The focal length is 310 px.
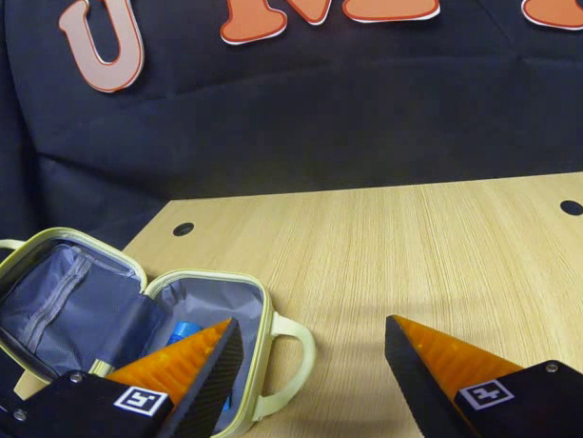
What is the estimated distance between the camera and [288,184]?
0.66 meters

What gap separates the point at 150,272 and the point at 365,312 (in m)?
0.42

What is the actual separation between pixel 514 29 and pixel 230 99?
534mm

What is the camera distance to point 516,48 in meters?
0.32

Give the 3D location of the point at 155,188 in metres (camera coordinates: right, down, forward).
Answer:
(-0.358, -0.085, 0.744)

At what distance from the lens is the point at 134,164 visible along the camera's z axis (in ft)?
2.28

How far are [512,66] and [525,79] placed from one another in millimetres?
40

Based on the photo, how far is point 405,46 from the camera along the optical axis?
38.4 cm

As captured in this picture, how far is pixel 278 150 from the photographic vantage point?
598mm

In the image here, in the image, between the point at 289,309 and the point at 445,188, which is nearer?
the point at 289,309

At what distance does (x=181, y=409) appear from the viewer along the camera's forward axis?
0.250 ft

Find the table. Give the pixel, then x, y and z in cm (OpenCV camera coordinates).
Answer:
(436, 260), at (22.6, 7.8, 44.1)

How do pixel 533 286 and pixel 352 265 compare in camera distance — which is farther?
pixel 352 265

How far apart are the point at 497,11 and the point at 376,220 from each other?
19.03 inches

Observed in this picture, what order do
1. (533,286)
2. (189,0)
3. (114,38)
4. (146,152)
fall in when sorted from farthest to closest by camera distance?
(146,152), (114,38), (189,0), (533,286)

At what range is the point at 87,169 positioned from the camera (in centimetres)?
72.3

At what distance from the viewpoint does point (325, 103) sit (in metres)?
0.50

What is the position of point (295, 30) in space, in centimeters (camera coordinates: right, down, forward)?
(0.2, -33.9, 40.4)
